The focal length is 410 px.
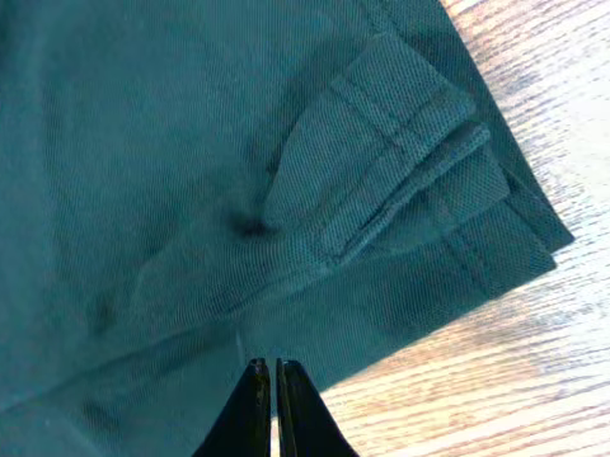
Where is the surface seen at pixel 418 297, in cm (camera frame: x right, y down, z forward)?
(3.7, 2.2, 13.6)

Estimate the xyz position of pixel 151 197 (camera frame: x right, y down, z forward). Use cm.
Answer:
(-5.8, -1.2, 15.2)

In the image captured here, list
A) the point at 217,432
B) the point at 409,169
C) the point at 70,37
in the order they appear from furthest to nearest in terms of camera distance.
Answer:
1. the point at 70,37
2. the point at 409,169
3. the point at 217,432

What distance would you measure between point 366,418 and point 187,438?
0.235ft

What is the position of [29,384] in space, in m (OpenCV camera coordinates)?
(-0.122, 0.069, 0.174)

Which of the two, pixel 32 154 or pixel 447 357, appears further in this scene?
pixel 32 154

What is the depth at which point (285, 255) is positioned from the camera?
13.8 centimetres

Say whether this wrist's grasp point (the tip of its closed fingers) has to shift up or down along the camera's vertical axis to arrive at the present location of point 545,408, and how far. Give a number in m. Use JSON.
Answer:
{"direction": "down", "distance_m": 0.023}

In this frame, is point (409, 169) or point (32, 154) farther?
point (32, 154)

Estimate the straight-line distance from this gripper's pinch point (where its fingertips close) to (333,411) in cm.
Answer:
6.5

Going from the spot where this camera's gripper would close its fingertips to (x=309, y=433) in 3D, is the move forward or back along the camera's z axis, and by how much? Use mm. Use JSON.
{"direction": "back", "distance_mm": 34}

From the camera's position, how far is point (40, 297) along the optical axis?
16.9 cm

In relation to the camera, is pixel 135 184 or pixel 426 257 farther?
pixel 135 184

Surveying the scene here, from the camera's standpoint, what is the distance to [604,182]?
12.2cm

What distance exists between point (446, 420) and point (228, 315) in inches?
3.26

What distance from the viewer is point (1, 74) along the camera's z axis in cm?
15.8

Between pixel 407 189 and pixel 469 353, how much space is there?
0.195 feet

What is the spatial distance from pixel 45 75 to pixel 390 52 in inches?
5.17

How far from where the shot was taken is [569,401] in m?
0.132

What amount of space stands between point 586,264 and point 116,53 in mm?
172

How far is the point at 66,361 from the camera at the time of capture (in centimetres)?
16.8

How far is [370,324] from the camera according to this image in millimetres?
140

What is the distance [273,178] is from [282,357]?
0.063m

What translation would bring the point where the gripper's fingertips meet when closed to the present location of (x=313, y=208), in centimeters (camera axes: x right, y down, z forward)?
(0.8, -4.1, 3.7)

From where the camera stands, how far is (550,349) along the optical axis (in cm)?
13.1

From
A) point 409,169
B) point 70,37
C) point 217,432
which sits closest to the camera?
point 217,432

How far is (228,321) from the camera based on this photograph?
0.489 ft
